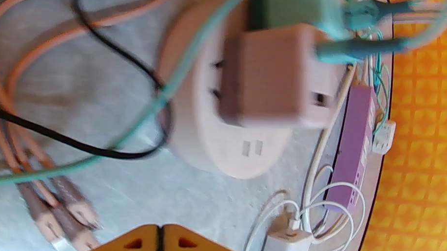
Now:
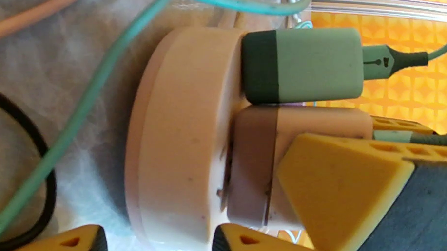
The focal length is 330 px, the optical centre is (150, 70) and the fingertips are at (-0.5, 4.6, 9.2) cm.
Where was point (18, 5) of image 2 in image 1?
[127, 6]
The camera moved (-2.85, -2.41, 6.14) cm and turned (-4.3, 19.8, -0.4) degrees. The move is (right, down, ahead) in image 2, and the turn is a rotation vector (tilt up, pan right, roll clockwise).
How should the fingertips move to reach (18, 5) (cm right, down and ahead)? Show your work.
In image 1: (127, 6)
Lens distortion: too large to triangulate
Estimated depth ≈ 7.5 cm
Right of the camera ≈ -3.3 cm
Down from the camera ≈ -1.6 cm
Offset = (right, down, depth) - fingertips = (-3.3, -1.6, 7.5) - (-0.5, 4.6, 9.2) = (-2.8, -6.2, -1.7) cm
Would closing now pinch that exact spot? no
